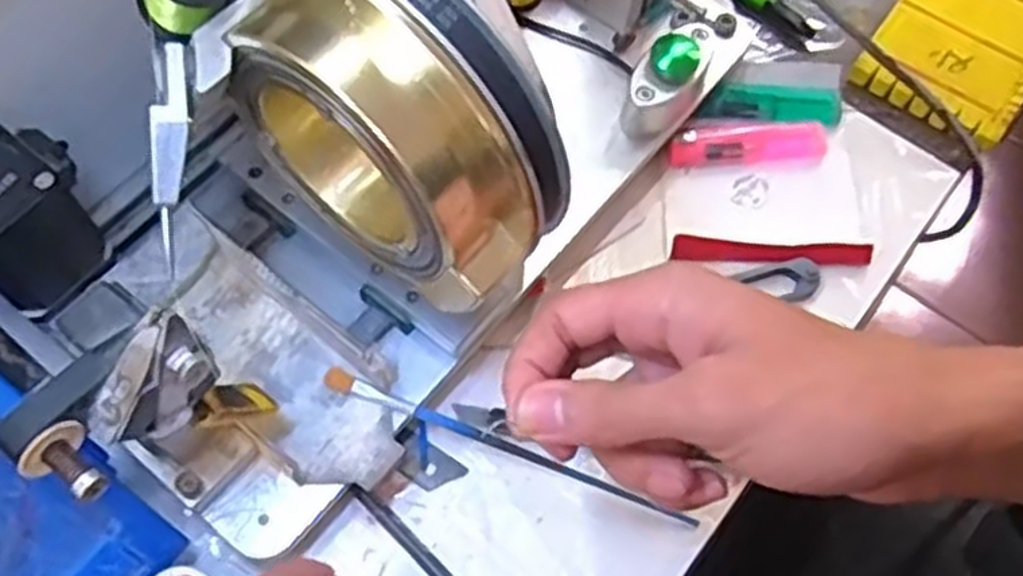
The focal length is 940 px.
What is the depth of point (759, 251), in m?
0.435
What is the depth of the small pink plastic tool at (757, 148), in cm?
47.5
